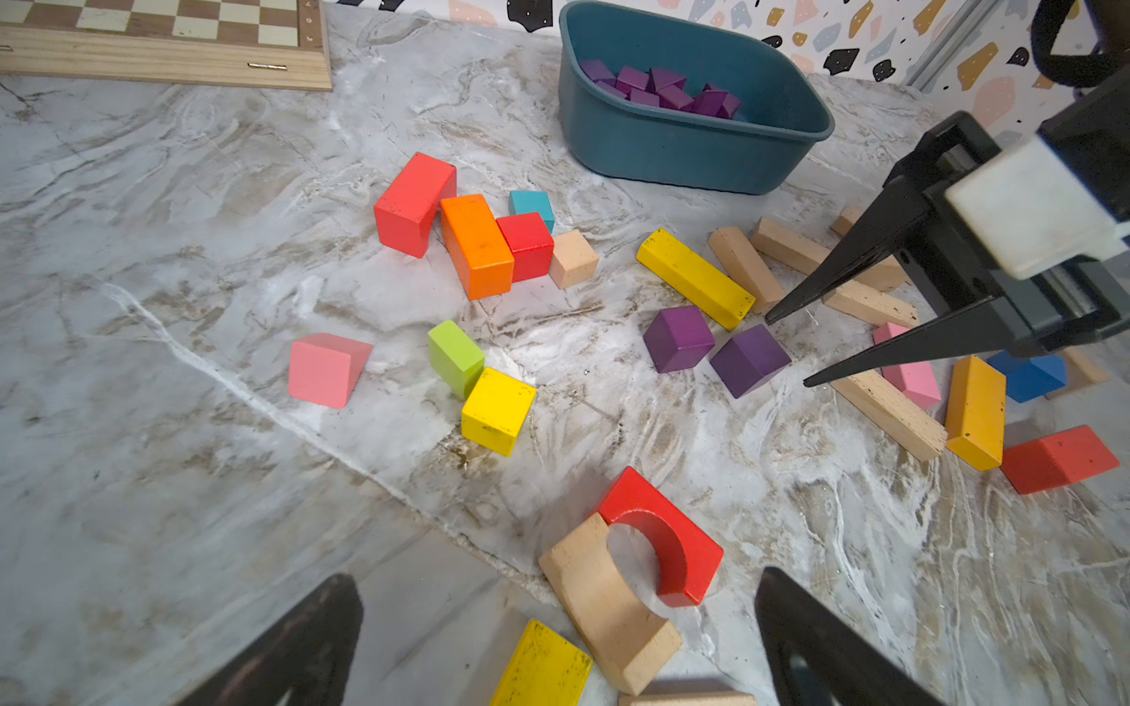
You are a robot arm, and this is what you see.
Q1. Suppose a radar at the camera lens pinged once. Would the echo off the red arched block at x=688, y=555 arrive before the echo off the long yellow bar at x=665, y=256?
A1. yes

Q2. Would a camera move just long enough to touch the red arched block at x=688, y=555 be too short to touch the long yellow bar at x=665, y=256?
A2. yes

